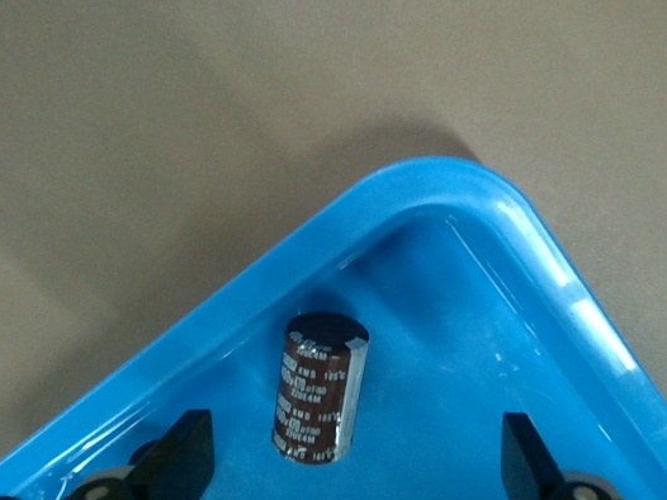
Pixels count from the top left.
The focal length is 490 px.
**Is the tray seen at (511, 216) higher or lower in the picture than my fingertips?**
Higher.

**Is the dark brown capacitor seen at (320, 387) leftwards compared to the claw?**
Yes.

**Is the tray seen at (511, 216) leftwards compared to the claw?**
No.

